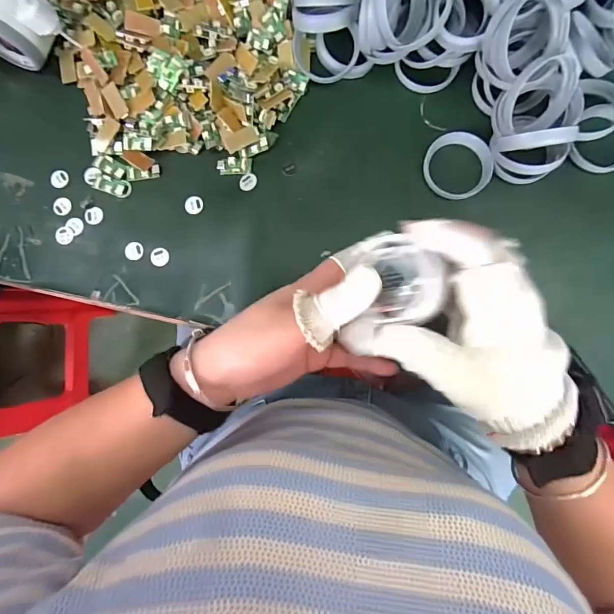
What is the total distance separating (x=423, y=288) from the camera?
0.765 feet

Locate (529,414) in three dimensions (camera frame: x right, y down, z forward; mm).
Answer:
(136, 65, 234)

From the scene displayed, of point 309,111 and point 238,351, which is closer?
point 238,351

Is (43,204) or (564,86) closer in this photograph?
(564,86)

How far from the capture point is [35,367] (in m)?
1.09

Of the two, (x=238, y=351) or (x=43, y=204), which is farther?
(x=43, y=204)

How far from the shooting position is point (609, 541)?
0.26 metres

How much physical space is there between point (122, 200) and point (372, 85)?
263 mm

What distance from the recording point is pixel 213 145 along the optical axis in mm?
364

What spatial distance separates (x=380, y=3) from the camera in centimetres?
29.0

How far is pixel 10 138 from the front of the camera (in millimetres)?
388

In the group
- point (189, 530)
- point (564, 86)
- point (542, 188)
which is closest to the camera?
point (189, 530)

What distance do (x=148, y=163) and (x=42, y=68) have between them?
155 mm

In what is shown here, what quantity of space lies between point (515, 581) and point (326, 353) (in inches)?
6.70

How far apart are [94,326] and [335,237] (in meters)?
0.97

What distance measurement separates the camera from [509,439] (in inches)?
9.60

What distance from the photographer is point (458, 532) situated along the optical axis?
220 millimetres

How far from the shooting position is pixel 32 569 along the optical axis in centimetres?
21.2

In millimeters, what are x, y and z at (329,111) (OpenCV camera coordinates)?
(21, -184, 361)

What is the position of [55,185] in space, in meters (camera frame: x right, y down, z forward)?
(-0.246, -0.119, 0.375)

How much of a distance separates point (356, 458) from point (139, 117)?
14.13 inches

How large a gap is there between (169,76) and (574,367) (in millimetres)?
424

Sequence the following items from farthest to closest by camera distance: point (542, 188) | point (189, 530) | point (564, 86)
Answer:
point (542, 188) > point (564, 86) > point (189, 530)
